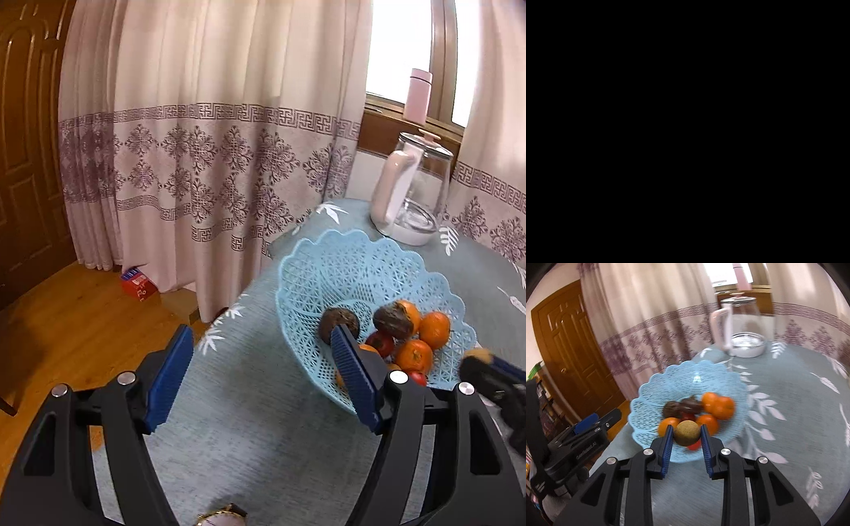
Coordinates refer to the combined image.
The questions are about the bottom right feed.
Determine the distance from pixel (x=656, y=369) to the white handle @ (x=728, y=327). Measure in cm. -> 82.3
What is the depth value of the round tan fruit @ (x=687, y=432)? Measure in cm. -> 11.3
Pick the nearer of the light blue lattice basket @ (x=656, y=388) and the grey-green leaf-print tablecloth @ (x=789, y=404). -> grey-green leaf-print tablecloth
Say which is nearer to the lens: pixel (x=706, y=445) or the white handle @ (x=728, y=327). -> pixel (x=706, y=445)
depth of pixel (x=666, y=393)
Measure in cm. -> 28.7
